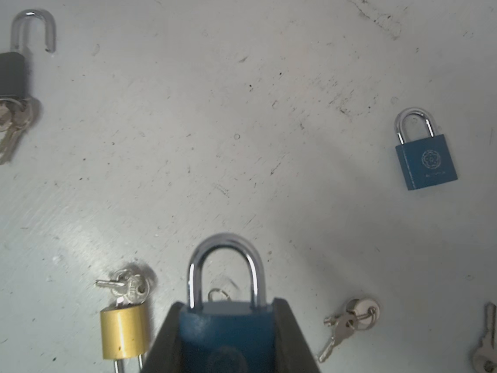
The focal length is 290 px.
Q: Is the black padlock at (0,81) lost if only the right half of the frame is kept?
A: yes
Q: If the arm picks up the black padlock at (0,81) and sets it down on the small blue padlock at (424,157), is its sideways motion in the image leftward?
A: no
